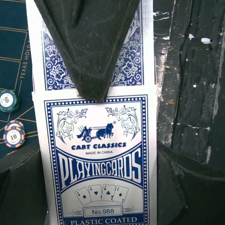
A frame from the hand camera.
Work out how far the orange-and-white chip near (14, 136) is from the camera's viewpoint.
0.331 metres
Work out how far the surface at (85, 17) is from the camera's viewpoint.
0.079 metres
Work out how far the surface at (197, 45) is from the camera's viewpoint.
0.362 metres
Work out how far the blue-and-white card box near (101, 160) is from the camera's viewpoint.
0.100 metres
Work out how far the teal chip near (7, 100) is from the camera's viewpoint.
0.330 metres
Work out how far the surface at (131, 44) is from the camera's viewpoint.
0.102 metres
